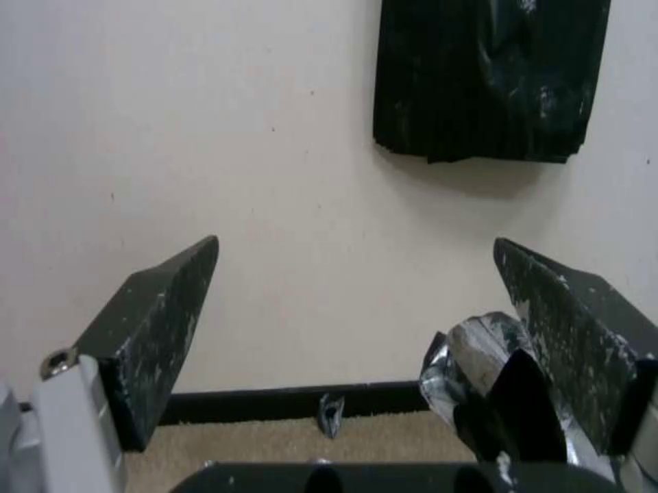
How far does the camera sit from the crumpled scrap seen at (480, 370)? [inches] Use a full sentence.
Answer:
In camera coordinates, the crumpled scrap seen at (480, 370) has a depth of 12.0 inches.
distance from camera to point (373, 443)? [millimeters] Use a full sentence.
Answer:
Point (373, 443) is at a depth of 631 millimeters.
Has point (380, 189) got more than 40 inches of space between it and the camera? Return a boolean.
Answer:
False
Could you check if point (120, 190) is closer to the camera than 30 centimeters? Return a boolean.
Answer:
False
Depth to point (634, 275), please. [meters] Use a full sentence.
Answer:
Seen from the camera, point (634, 275) lies at a depth of 0.624 meters.
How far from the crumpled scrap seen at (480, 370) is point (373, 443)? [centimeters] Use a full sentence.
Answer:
The vector from point (373, 443) to the crumpled scrap seen at (480, 370) has a length of 38.3 centimeters.
